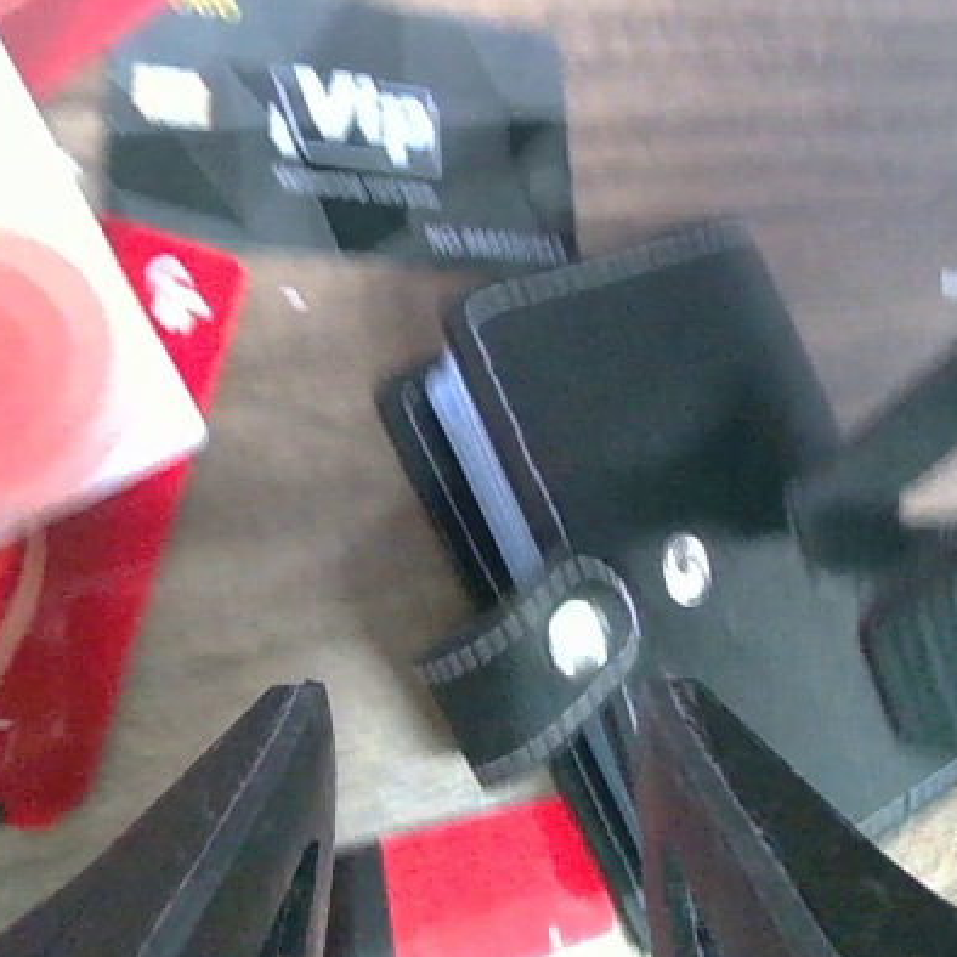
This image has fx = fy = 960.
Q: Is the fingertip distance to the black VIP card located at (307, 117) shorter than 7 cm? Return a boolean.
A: False
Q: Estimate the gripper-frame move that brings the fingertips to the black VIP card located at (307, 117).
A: Left: 3.2 cm, up: 4.5 cm, forward: 10.3 cm
